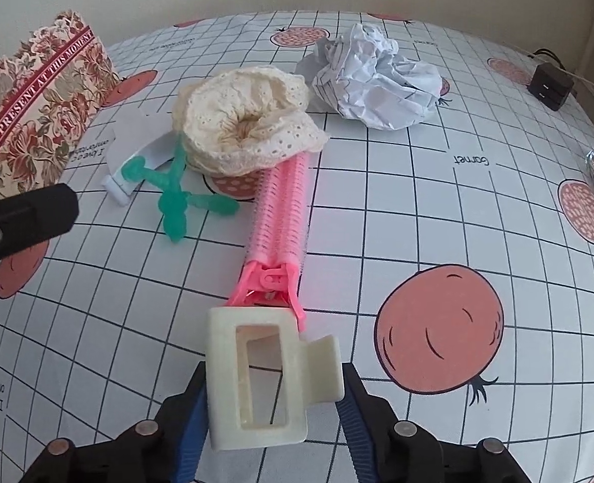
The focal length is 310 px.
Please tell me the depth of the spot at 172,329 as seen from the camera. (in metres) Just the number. 0.138
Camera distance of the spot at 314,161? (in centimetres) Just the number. 18.8
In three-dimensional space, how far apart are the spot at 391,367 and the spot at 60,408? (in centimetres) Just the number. 17.9
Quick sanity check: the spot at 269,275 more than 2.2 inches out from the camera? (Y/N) Y
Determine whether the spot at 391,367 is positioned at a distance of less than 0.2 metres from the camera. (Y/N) Y
